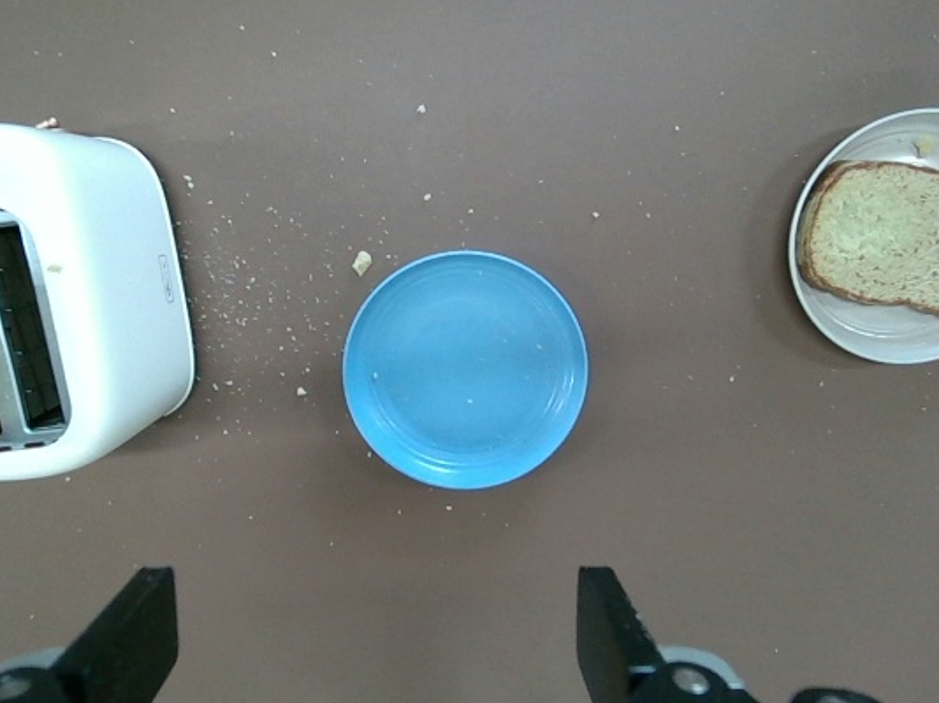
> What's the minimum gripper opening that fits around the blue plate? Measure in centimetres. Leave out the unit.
19.6
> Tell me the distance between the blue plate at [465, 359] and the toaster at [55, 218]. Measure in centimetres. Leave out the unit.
31.5
